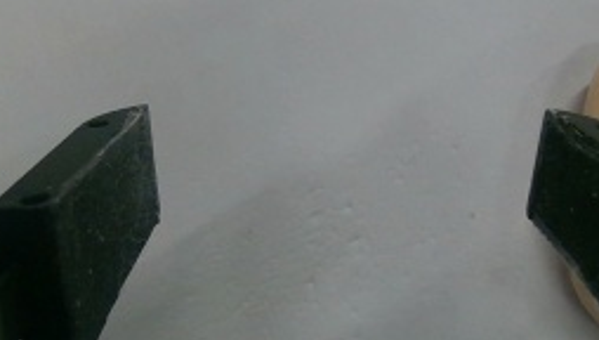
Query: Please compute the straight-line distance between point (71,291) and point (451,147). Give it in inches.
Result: Somewhere around 4.4 inches.
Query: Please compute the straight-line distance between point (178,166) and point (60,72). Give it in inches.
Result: Somewhere around 1.8 inches.
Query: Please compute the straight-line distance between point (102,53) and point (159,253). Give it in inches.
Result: Somewhere around 2.5 inches.
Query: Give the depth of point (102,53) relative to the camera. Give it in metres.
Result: Roughly 0.153 metres.
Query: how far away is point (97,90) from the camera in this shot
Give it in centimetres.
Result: 14.8 centimetres.
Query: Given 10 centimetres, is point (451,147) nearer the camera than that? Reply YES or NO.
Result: NO
